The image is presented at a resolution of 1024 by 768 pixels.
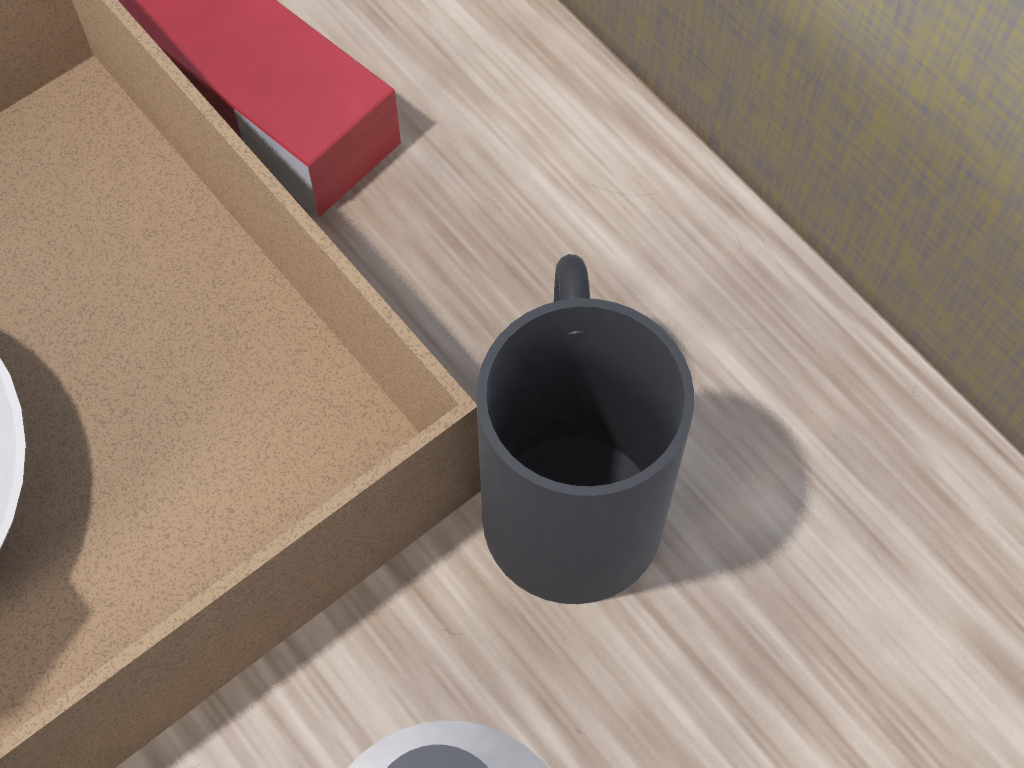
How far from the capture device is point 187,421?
583 mm

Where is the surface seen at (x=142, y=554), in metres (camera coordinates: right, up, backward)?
(-0.133, -0.061, -0.560)

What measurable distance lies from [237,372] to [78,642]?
0.116m

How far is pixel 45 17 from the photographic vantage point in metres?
0.620

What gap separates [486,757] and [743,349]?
259 mm

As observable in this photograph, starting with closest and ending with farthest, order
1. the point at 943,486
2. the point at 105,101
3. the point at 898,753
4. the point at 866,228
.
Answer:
the point at 898,753
the point at 943,486
the point at 105,101
the point at 866,228

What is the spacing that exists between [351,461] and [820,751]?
0.645 feet

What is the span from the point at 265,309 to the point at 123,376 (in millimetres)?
59

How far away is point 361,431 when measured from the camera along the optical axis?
58.1 centimetres

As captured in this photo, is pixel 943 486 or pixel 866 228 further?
pixel 866 228

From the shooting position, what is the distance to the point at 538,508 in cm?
47.7

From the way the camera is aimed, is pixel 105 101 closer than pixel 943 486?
No

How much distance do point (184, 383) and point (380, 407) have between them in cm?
7.5

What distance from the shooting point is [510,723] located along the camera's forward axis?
0.537 metres

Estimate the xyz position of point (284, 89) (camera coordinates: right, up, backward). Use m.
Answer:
(-0.089, 0.115, -0.604)

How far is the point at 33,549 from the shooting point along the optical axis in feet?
1.840

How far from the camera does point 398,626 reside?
552 millimetres

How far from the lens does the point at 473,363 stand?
59.6 centimetres

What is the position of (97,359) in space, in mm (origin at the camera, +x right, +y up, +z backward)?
(-158, 9, -594)

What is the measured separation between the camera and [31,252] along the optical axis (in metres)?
0.614

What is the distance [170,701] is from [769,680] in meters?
0.206

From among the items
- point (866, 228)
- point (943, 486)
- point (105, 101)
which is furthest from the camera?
point (866, 228)
